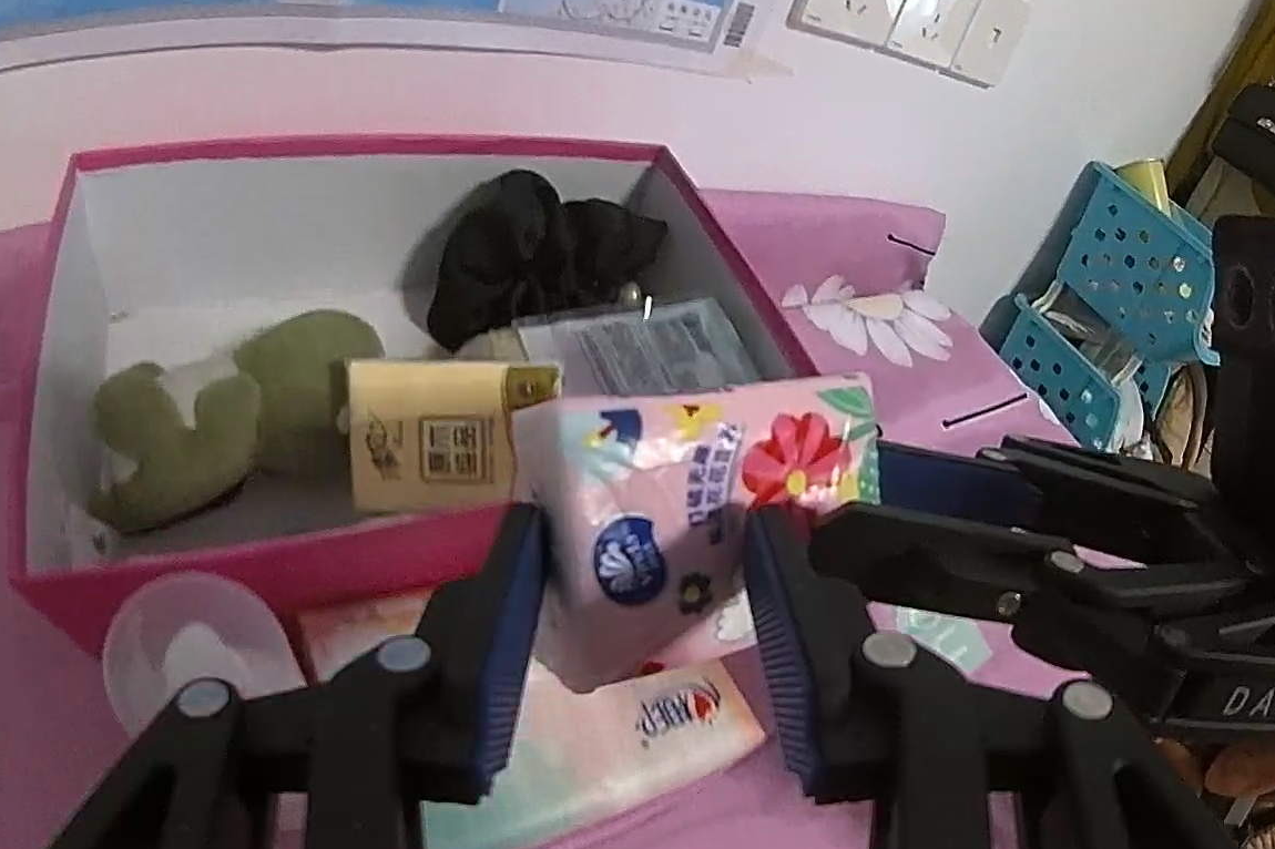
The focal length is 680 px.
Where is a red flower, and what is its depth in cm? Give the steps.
Pixel: (803, 456)
Opposite edges: (795, 417), (795, 505)
Size in pixels = 505 - 417 = 88 px
True size ≈ 1.7 cm
Depth = focal length * true size / size in pixels = 680 * 1.7 / 88 = 13.1 cm
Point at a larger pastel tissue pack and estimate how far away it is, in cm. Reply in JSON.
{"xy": [649, 491], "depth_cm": 11.2}
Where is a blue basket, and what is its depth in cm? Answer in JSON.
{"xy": [1142, 266], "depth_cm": 67.1}
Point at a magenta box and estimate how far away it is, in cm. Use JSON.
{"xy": [181, 251], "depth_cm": 25.0}
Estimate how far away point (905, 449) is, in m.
0.152
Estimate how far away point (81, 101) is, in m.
0.207
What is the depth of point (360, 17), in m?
0.257
